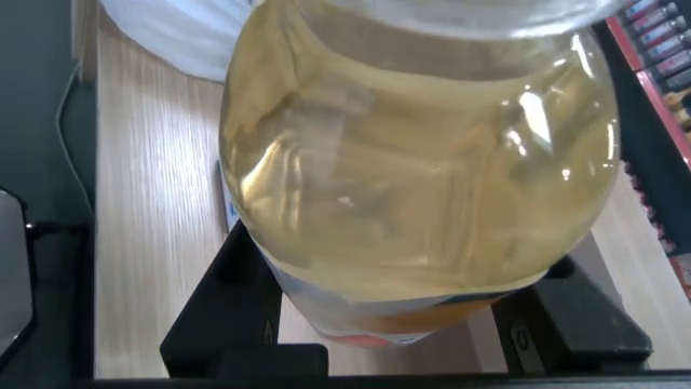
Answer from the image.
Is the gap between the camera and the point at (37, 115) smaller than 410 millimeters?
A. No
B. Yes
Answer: A
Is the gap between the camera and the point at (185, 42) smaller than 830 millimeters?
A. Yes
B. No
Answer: A
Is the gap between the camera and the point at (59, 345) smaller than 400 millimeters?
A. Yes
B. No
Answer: B
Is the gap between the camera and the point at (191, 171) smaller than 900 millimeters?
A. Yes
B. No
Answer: A
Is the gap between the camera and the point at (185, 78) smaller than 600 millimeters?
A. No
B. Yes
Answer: B
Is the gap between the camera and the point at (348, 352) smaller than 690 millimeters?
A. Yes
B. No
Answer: A
